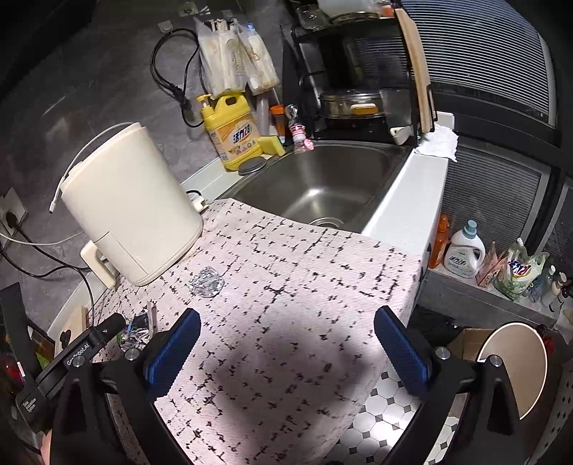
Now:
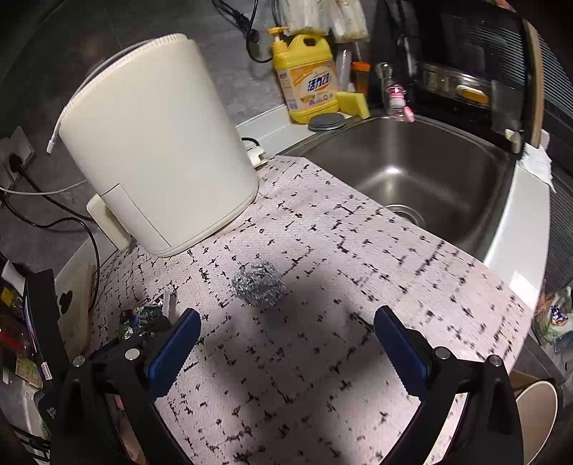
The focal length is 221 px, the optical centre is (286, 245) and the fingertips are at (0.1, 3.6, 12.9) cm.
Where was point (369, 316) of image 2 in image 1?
[276, 285]
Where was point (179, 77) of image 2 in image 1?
[139, 157]
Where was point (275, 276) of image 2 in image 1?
[217, 277]
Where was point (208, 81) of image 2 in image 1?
[159, 158]
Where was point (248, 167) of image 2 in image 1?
[193, 212]
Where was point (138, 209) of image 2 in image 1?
[123, 248]
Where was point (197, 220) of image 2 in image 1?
[164, 252]
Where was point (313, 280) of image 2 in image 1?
[240, 274]
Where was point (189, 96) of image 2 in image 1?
[147, 170]
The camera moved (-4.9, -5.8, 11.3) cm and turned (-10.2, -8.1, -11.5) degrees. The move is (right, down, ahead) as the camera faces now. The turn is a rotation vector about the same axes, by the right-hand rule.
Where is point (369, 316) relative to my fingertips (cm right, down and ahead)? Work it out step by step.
Same point in image 1: (276, 285)
Lens distortion: too large to triangulate
Estimated depth ~ 17.0 cm
Right of the camera ~ 7.0 cm
Down from the camera ~ 6.0 cm
Offset = (right, down, depth) - fingertips = (7.0, 6.0, 17.0) - (0.1, 3.6, 12.9) = (6.9, 2.4, 4.1) cm
Would the fingertips close on that exact spot? no
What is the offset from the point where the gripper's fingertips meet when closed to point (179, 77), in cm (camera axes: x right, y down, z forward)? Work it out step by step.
Same point in image 1: (139, 157)
Lens distortion: too large to triangulate
Estimated depth ~ 15.2 cm
Right of the camera ~ -10.7 cm
Down from the camera ~ -16.8 cm
Offset = (right, down, depth) - fingertips = (-10.7, -16.8, 15.2) - (0.1, 3.6, 12.9) = (-10.8, -20.4, 2.3) cm
Would the fingertips close on that exact spot? no
